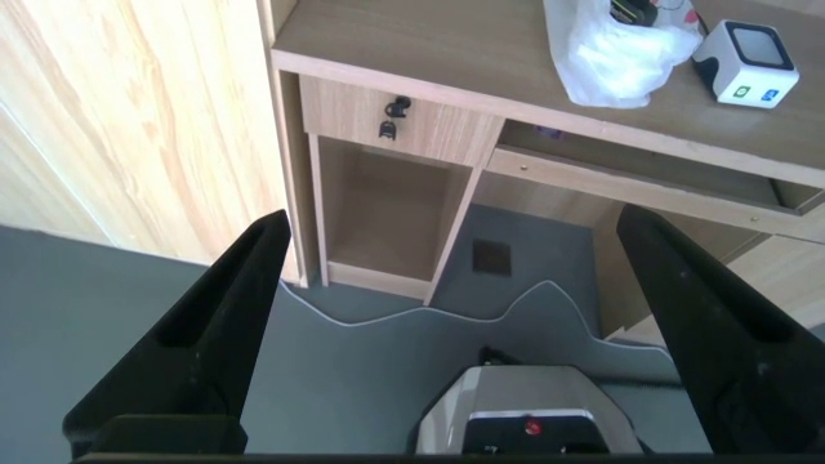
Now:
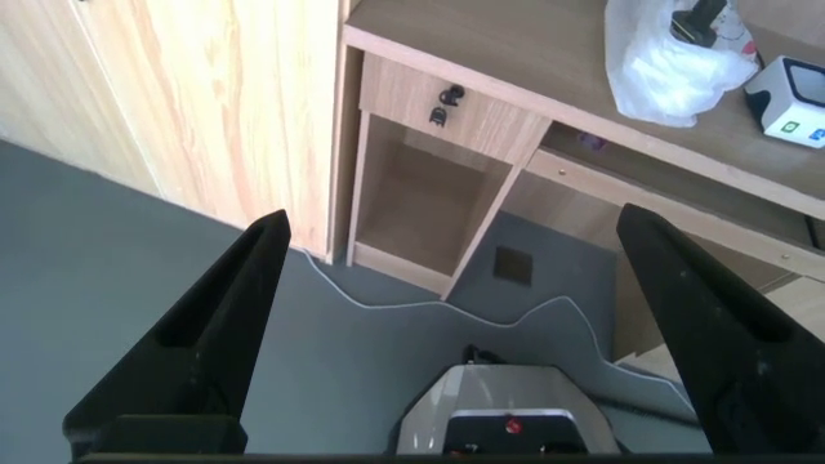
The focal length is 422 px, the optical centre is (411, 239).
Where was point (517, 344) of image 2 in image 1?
[507, 338]
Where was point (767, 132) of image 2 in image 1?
[720, 99]
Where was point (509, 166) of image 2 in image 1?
[470, 169]
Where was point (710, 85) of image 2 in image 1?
[659, 63]
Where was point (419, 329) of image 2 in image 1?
[406, 339]
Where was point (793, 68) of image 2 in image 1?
[736, 32]
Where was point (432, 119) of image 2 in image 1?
[382, 133]
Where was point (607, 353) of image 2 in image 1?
[596, 330]
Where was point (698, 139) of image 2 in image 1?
[653, 117]
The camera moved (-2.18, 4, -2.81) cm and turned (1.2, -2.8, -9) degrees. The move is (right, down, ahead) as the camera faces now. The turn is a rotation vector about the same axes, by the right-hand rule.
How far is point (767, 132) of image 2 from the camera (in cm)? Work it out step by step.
Match in image 1: (720, 99)
Lens distortion: small
With the camera's turn undone = (720, 99) rotated by (-1.2, 2.8, 9) degrees = (769, 157)
Parallax in y = 157 − 132 = 25 px
Pixels from centre = 157 − 239 = -82 px
Depth = (focal length × move down − pixels from centre × move ahead) / parallax = (422 × 4 − (-82) × (-2.81)) / 25 = (1688 − 230.42) / 25 = 1457.58 / 25 = 58.3 cm
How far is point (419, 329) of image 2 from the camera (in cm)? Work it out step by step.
Match in image 1: (406, 339)
Lens distortion: small
With the camera's turn undone = (406, 339) rotated by (-1.2, 2.8, 9) degrees = (410, 348)
Parallax in y = 348 − 329 = 19 px
Pixels from centre = 348 − 239 = 109 px
Depth = (focal length × move down − pixels from centre × move ahead) / parallax = (422 × 4 − 109 × (-2.81)) / 19 = (1688 − (-306.29)) / 19 = 1994.29 / 19 = 105.0 cm
